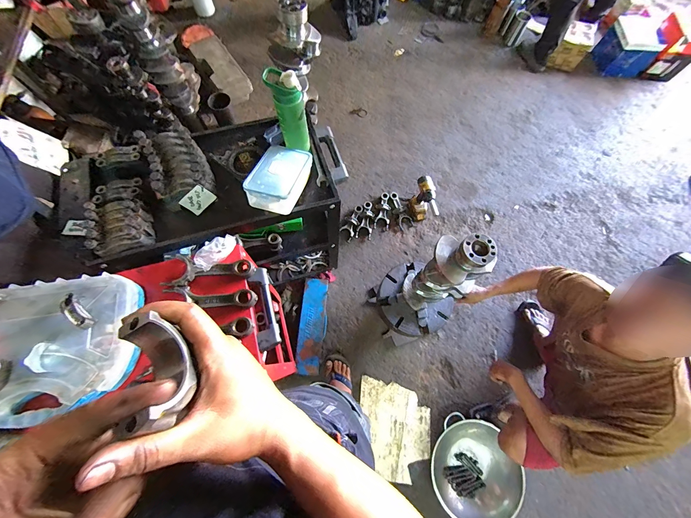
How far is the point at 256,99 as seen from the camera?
1.818m

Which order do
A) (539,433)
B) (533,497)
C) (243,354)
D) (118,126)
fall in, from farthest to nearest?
(118,126) → (533,497) → (539,433) → (243,354)

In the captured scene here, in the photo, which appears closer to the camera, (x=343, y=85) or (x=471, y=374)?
(x=471, y=374)

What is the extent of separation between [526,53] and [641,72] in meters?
0.699

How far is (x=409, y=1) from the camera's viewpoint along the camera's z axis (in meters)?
2.125

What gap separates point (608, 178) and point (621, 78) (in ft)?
2.716

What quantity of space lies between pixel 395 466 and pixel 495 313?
31.78 inches

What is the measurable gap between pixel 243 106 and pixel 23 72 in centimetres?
94.1

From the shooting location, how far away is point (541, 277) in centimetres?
110.3

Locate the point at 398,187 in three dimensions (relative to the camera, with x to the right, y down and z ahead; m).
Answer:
(0.286, -0.387, 1.583)

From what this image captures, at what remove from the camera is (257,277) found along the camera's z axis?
2.332ft

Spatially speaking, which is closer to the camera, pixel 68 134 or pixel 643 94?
pixel 68 134

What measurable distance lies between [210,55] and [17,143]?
3.561ft

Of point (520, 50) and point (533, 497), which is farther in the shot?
point (520, 50)

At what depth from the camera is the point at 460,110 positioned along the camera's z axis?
5.739ft

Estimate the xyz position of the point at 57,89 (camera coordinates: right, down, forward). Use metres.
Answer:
(-1.452, -0.853, 1.479)

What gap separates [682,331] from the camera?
64.6 centimetres

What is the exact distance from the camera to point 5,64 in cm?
101.7

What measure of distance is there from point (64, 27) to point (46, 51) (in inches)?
7.18

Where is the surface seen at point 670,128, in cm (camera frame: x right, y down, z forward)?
(196.3, -78.8, 177.1)

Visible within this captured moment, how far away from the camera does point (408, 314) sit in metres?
1.153

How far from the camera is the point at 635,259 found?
1482 millimetres

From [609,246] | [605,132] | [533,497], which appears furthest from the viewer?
[605,132]
